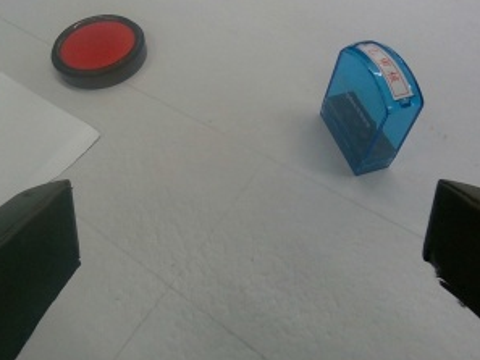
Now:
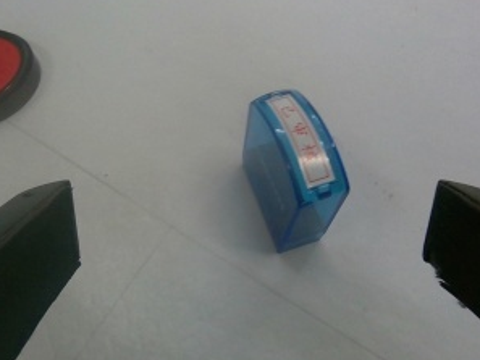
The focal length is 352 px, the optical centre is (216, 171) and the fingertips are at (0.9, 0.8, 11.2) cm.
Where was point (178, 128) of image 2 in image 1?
[265, 87]
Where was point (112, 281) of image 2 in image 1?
[224, 194]
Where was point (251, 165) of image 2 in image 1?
[329, 111]
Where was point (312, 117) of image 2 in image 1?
[393, 55]
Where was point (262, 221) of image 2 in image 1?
[341, 154]
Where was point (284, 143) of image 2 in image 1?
[373, 71]
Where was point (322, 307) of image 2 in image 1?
[394, 214]
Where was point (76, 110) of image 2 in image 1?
[180, 76]
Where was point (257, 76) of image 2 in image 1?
[328, 49]
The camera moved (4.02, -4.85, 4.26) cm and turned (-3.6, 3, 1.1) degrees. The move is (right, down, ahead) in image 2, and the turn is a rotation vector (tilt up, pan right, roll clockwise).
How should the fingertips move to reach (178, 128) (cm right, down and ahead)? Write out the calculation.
In image 1: (265, 87)
Lens distortion: small
Without the rotation = (265, 87) rotated by (3.6, -3, -1.1) degrees = (245, 63)
Shift in x = 245 - 178 = 67 px
Pixels from centre = 245 - 216 = 29 px
Depth = (focal length × move right - pixels from centre × move ahead) / shift = (352 × 4.02 - 29 × 4.26) / 67 = (1415.04 - 123.54) / 67 = 1291.5 / 67 = 19.3 cm
Right of the camera = (x - centre x) × depth / focal length = (178 - 216) × 19.3 / 352 = -2.1 cm
Down from the camera = (y - centre y) × depth / focal length = (128 - 171) × 19.3 / 352 = -2.4 cm
From the fingertips = (right, down, depth) - fingertips = (-2.1, -2.4, 19.3) - (0.9, 0.8, 11.2) = (-3.0, -3.2, 8.1) cm
Between the fingers? no
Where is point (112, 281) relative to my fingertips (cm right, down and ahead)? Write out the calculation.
In image 1: (224, 194)
Lens distortion: small
Without the rotation = (224, 194) rotated by (3.6, -3, -1.1) degrees = (206, 172)
Shift in y = 172 - 281 = -109 px
Pixels from centre = 172 - 171 = 1 px
Depth = (focal length × move down - pixels from centre × move ahead) / shift = (352 × (-4.85) - 1 × 4.26) / (-109) = (-1707.2 - 4.26) / (-109) = -1711.46 / (-109) = 15.7 cm
Right of the camera = (x - centre x) × depth / focal length = (112 - 216) × 15.7 / 352 = -4.6 cm
Down from the camera = (y - centre y) × depth / focal length = (281 - 171) × 15.7 / 352 = 4.9 cm
From the fingertips = (right, down, depth) - fingertips = (-4.6, 4.9, 15.7) - (0.9, 0.8, 11.2) = (-5.5, 4.1, 4.5) cm
Between the fingers? no
